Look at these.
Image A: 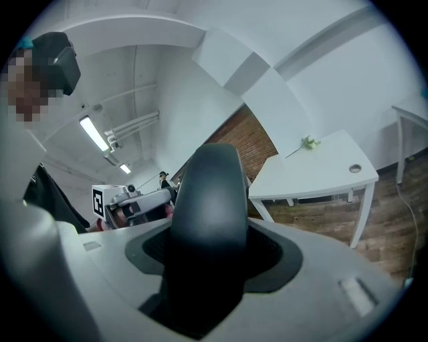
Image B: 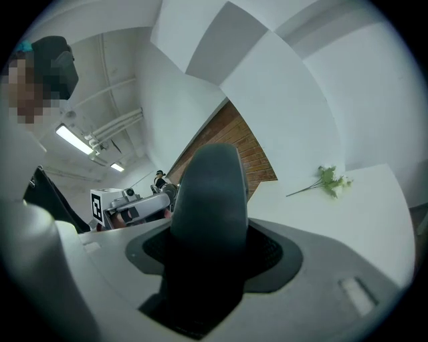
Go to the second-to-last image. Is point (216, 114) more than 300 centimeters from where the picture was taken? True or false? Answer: False
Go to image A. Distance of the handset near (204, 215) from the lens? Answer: 7.1 centimeters
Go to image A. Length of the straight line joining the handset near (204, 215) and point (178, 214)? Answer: 2.0 centimeters
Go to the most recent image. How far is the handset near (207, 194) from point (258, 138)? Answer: 57.9 centimeters
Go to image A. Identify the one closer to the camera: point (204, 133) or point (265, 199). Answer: Point (265, 199)
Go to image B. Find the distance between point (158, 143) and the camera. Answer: 209.3 centimeters
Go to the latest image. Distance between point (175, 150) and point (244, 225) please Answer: 177.5 centimeters
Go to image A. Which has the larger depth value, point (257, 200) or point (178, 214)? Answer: Point (257, 200)
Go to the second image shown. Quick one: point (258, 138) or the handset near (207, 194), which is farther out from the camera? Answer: Point (258, 138)
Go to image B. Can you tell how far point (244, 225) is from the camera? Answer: 7.2 centimeters
